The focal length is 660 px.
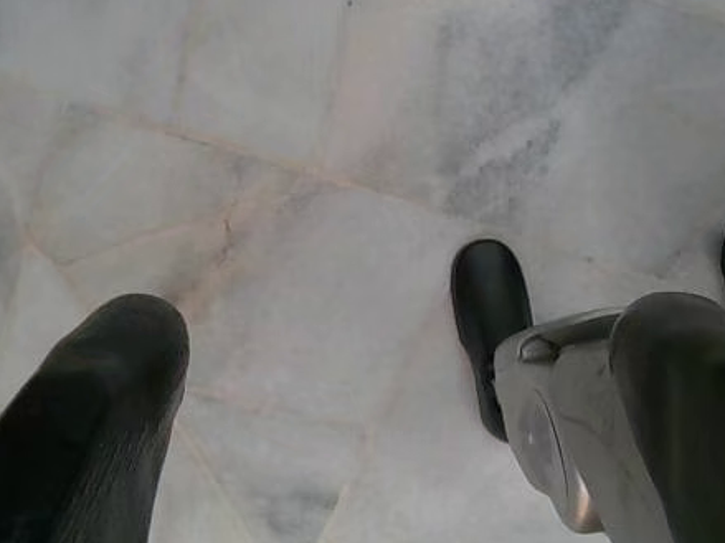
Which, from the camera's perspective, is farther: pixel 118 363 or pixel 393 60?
pixel 393 60

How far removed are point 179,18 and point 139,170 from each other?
0.470 ft

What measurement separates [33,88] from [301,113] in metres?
0.252

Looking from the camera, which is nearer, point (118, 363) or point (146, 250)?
point (118, 363)

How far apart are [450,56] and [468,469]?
1.261ft

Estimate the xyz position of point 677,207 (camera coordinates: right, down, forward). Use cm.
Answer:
(28.7, -5.8, 60.8)

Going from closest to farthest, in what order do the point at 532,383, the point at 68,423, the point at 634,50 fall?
the point at 68,423 < the point at 532,383 < the point at 634,50

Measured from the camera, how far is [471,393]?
622mm

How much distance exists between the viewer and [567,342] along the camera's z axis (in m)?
0.326

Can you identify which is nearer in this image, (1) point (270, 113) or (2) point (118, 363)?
(2) point (118, 363)

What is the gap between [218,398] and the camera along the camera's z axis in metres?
0.625

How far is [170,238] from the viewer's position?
62.0 cm

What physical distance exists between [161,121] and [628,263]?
450 mm

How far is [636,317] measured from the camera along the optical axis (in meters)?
0.100

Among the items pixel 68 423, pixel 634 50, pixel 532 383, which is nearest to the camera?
pixel 68 423

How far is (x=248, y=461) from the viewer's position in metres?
0.628

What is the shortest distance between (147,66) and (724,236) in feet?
1.815

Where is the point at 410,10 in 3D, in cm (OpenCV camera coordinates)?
(4.3, -23.4, 60.7)

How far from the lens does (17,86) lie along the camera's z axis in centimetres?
61.7

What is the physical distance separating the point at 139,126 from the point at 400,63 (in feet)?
0.814

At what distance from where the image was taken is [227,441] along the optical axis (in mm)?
627

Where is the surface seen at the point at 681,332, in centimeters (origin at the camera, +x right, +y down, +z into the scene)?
(4.2, 0.8, 8.7)

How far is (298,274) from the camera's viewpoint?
61.9 cm
